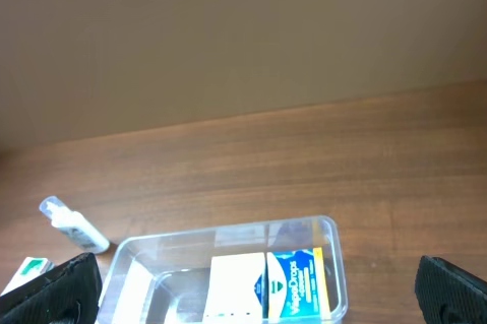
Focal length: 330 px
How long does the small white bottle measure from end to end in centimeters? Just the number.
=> 13.7
